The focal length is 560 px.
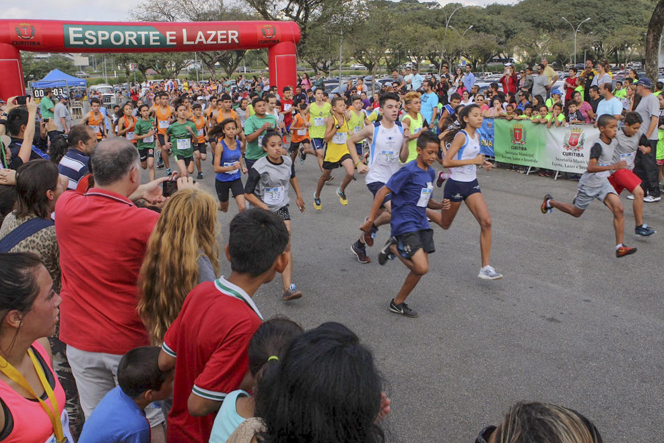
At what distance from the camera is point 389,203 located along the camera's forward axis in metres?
7.17

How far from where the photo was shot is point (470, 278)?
6.28 meters

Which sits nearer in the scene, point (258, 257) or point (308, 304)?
point (258, 257)

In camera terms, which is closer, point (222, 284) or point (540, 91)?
point (222, 284)

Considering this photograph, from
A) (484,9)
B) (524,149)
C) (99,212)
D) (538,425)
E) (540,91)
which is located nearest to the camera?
(538,425)

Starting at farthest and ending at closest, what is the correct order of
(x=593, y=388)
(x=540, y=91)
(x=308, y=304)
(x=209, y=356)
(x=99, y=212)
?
(x=540, y=91), (x=308, y=304), (x=593, y=388), (x=99, y=212), (x=209, y=356)

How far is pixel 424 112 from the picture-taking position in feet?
45.9

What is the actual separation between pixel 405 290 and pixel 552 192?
584 cm

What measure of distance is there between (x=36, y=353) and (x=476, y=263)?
5448 millimetres

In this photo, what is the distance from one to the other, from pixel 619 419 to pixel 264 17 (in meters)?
32.4

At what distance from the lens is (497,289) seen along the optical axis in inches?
234

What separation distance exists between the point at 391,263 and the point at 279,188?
1748 mm

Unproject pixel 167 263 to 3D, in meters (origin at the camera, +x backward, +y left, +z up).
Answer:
(-2.51, 0.74, -0.19)

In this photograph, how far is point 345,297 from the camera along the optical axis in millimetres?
5857

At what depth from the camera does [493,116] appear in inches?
504

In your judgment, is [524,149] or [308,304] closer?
[308,304]

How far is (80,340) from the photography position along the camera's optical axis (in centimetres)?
272

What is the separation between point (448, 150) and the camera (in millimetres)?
6427

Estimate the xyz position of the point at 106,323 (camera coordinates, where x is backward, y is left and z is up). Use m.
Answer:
(-2.70, 1.09, -0.50)

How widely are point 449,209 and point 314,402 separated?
525 centimetres

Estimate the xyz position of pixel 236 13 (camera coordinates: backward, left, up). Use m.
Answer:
(-46.55, 7.91, 17.24)

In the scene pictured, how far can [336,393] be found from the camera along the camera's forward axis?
54.4 inches

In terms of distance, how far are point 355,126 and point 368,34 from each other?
24.9 meters
